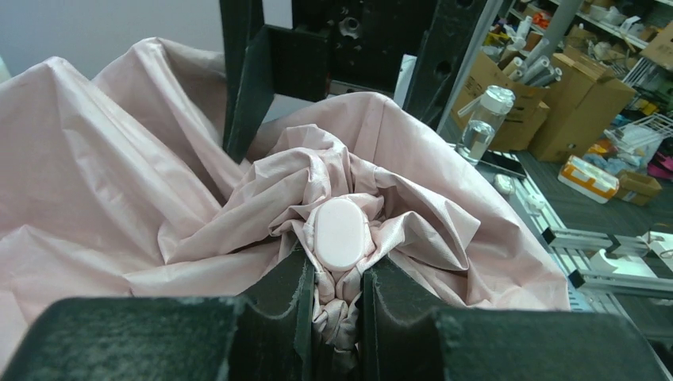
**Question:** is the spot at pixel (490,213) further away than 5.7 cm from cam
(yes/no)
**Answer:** Yes.

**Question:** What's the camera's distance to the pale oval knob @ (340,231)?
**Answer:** 9.9 cm.

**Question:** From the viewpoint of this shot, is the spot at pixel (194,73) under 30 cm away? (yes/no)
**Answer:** Yes.

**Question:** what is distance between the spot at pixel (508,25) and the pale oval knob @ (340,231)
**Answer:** 472.1 cm.

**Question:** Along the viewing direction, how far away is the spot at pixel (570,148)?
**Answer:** 282.2 cm.

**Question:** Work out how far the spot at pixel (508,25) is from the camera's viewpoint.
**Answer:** 393.9 cm.

